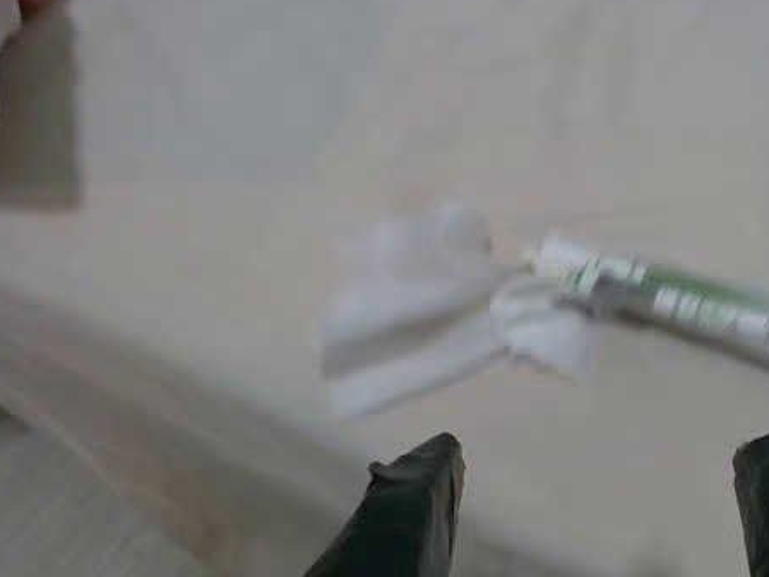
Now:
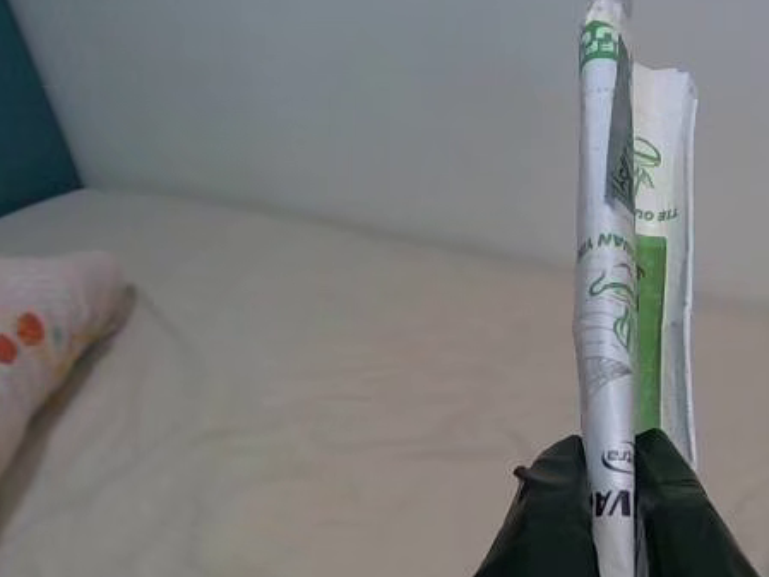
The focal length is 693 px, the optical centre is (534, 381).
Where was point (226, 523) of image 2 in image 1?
out of view
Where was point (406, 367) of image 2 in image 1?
out of view
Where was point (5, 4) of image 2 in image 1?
out of view
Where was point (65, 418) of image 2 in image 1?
out of view
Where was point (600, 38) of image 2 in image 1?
out of view
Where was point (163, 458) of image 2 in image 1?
out of view
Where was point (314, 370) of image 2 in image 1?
out of view
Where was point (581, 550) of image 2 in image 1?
on the gripper
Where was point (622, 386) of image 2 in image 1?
moved
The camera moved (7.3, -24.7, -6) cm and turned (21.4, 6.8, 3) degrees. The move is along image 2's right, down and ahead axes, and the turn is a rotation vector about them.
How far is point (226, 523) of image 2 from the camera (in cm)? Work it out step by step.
Match in image 1: out of view, so can't triangulate
Estimated depth ~ 58.4 cm
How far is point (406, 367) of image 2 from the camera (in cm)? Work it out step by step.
Match in image 1: out of view, so can't triangulate
Estimated depth ~ 78.4 cm
